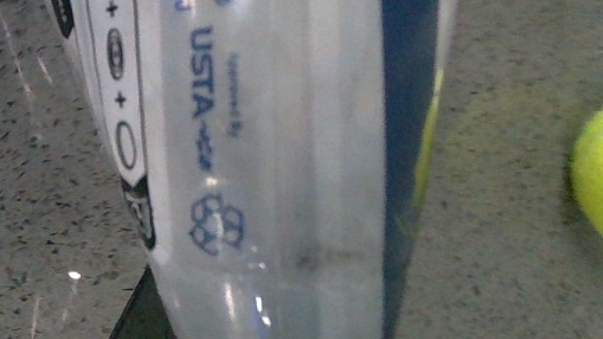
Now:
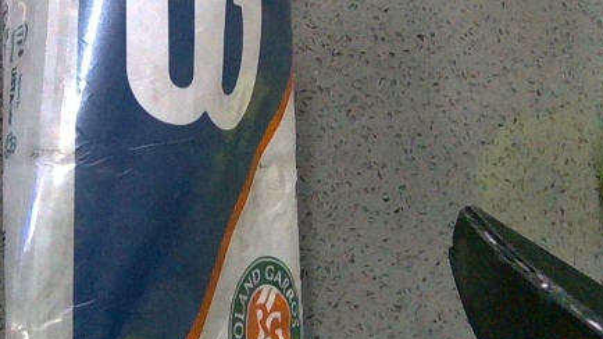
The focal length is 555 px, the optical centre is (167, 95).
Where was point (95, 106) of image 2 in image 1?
moved
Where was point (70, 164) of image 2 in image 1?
moved
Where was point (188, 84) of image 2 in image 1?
moved
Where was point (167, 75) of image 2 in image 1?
moved
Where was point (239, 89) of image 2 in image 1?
moved
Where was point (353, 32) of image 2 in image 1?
out of view
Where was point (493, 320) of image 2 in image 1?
on the gripper
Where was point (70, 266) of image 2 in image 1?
moved
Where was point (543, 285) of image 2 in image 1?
on the gripper
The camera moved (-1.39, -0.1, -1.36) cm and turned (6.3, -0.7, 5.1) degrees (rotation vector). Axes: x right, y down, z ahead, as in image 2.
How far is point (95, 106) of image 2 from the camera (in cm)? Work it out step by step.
Same point in image 1: it moved, so can't triangulate
Depth by eye ~ 10.3 cm
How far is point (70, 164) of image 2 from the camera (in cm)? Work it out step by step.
Same point in image 1: it moved, so can't triangulate
Depth by eye ~ 10.1 cm
